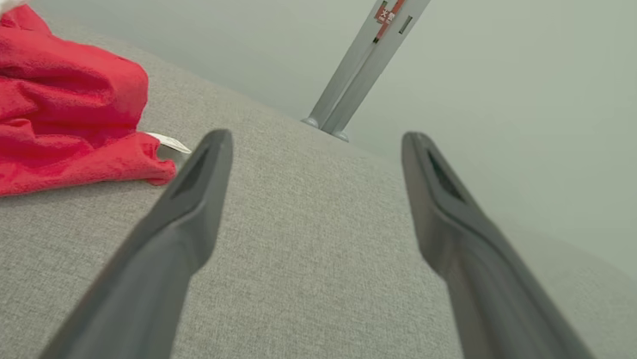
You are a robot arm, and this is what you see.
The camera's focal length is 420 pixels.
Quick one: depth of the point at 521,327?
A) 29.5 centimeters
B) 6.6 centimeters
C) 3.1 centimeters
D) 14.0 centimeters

B

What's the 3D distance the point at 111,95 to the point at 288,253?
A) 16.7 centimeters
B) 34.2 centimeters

A

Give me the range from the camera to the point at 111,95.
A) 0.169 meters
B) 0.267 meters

B

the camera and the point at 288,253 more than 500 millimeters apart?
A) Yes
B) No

B

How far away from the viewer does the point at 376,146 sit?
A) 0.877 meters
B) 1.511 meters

A

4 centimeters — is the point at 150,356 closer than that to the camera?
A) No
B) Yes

A

